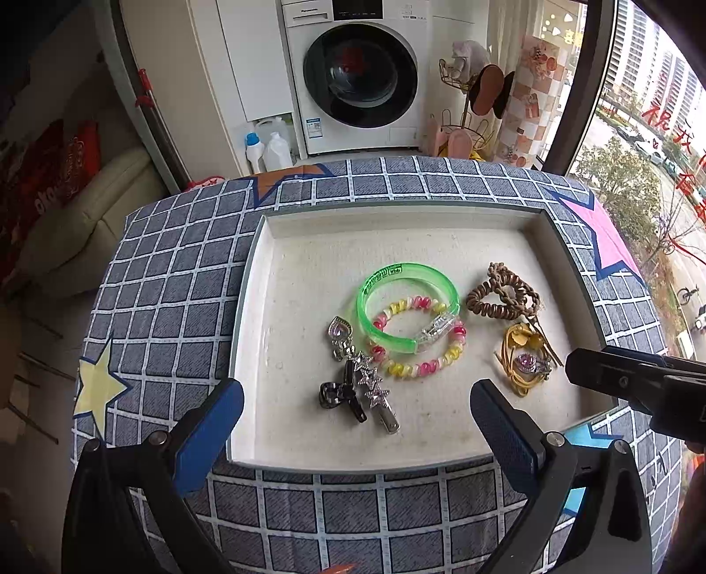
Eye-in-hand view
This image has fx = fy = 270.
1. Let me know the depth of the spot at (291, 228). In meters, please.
0.250 m.
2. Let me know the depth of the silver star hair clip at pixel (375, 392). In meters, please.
0.174 m.
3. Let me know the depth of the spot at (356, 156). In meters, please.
1.242 m.
